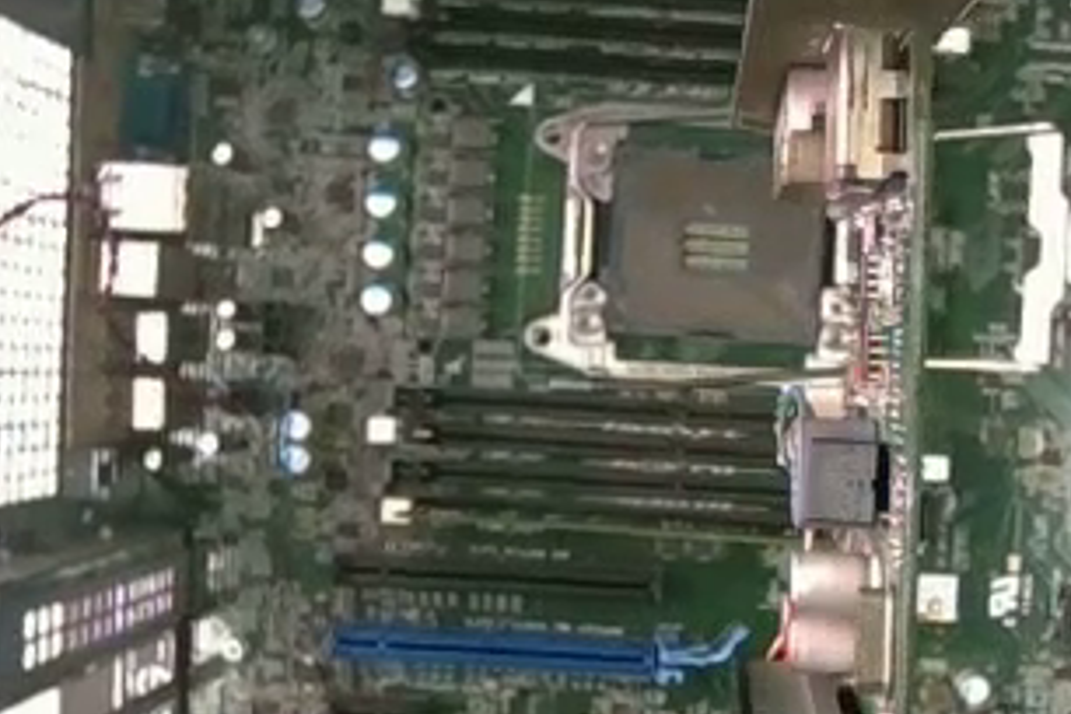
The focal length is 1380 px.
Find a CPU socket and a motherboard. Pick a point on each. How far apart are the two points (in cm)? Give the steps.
CPU socket: pixel (698, 278), depth ≈ 38.3 cm
Motherboard: pixel (558, 414), depth ≈ 38.5 cm
Gap in the image plane ≈ 5.4 cm
Depth gap = 38.5 - 38.3 = 0.2 cm
Total distance = sqrt(gap in the image plane^2 + depth gap^2) = sqrt(5.4^2 + 0.2^2) = 5.4 cm
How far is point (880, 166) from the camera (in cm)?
13.2
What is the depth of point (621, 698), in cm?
39.1
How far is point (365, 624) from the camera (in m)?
0.387
